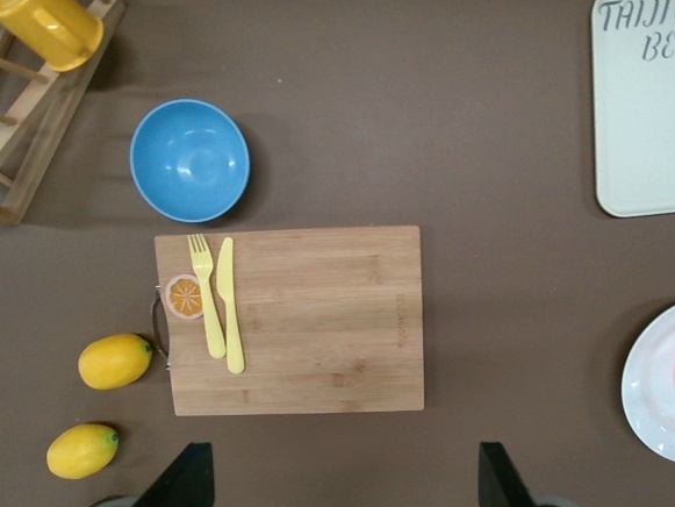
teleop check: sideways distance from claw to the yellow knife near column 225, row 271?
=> 6.9 inches left.
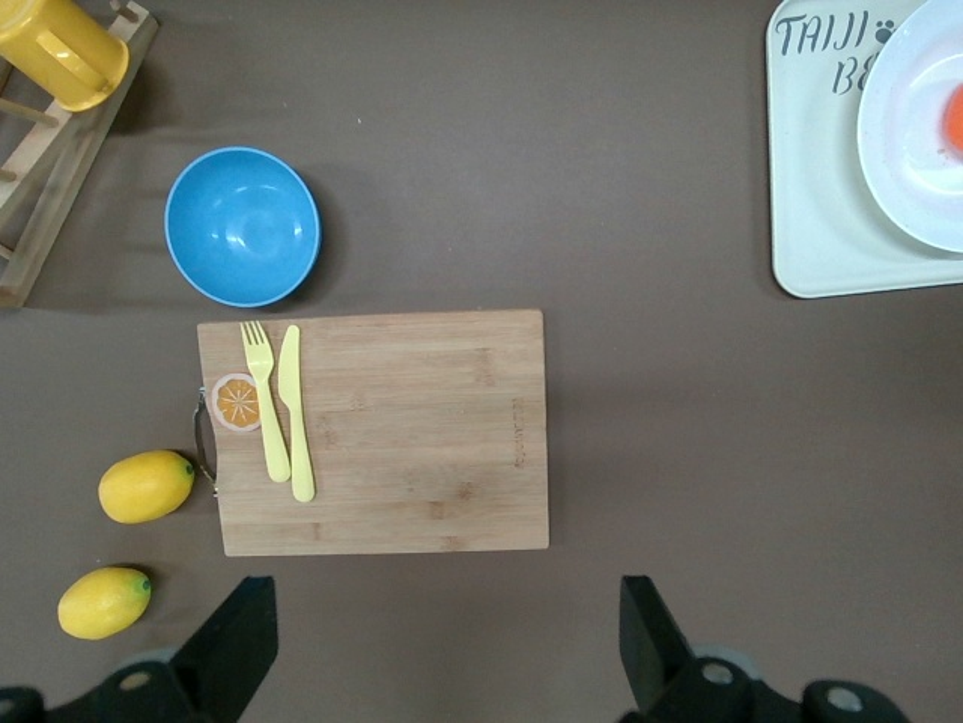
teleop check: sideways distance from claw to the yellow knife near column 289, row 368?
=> 7.0 inches left.
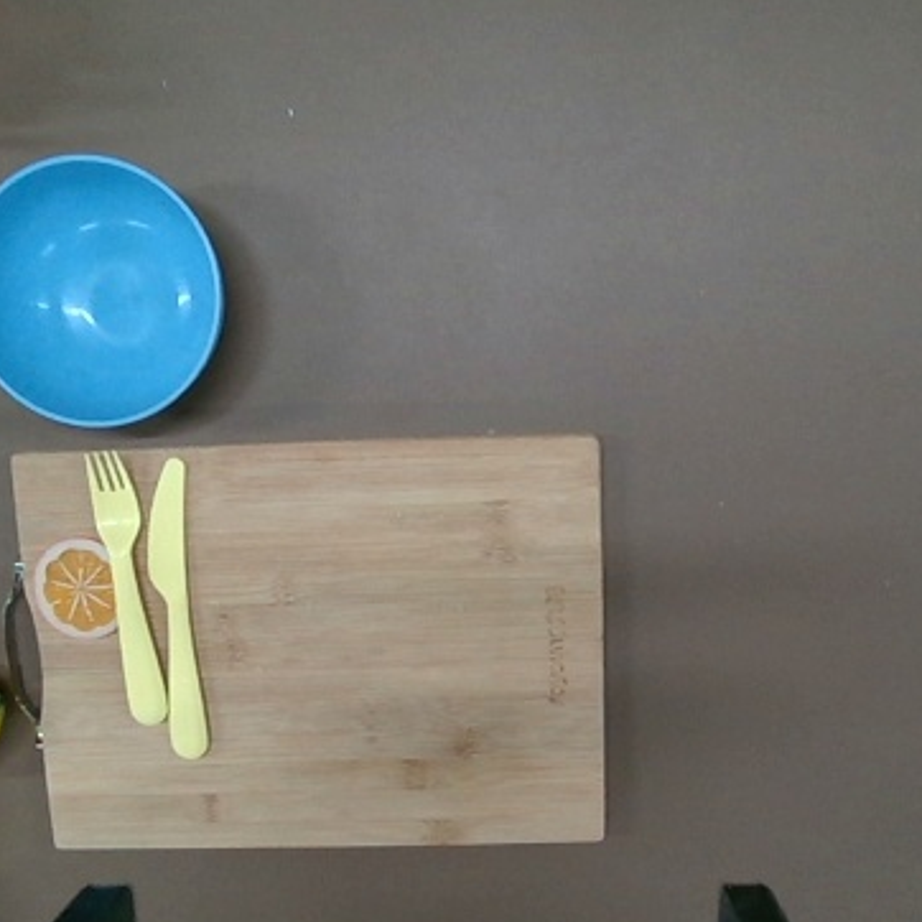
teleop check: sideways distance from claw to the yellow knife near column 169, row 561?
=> 6.7 inches left.
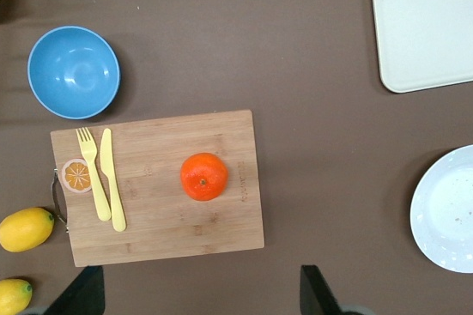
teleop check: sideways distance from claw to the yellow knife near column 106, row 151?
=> 7.2 inches left.
